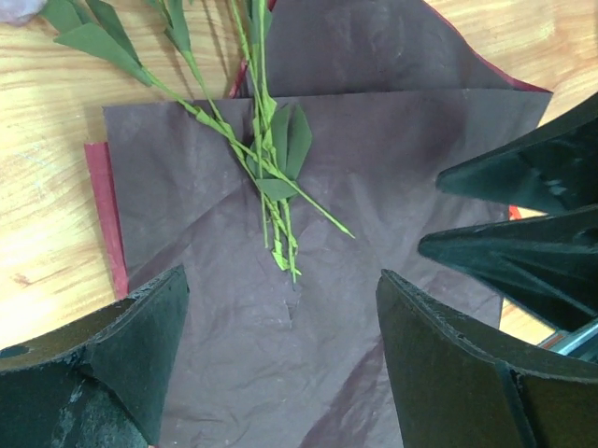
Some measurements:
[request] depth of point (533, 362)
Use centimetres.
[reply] 7.0 centimetres
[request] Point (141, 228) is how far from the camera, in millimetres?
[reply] 223 millimetres
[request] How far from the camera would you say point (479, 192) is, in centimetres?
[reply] 23.1 centimetres
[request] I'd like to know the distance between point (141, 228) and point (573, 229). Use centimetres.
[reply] 20.4 centimetres
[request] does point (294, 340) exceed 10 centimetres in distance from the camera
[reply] yes
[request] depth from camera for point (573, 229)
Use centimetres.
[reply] 15.5 centimetres
